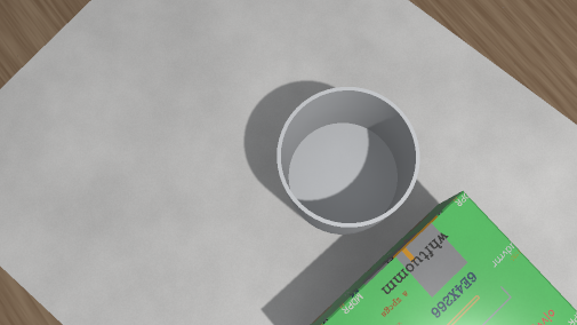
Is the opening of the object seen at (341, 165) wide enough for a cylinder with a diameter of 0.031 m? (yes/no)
Yes.
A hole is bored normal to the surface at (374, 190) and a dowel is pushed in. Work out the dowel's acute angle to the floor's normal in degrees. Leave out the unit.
0
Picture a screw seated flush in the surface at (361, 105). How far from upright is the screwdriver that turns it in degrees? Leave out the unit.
90
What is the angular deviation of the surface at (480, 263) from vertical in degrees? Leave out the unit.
90
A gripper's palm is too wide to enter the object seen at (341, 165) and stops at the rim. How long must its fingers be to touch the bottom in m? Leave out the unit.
0.057
